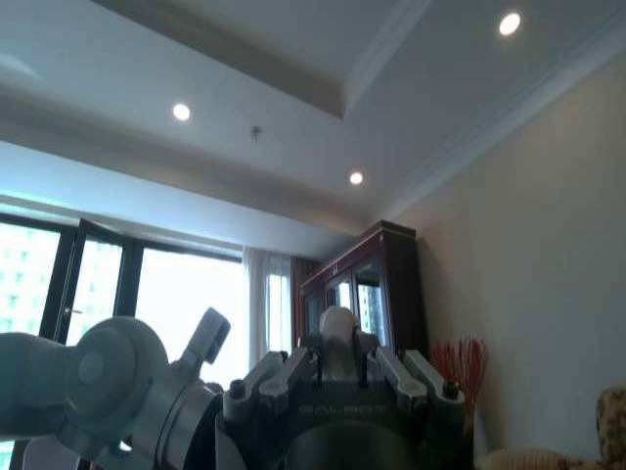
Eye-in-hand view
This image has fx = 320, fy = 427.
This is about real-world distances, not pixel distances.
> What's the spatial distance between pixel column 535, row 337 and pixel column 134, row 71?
Roughly 9.7 feet.
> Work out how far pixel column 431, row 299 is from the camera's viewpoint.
Roughly 9.3 feet.
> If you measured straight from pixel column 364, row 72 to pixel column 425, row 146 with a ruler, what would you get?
Roughly 2.9 feet.
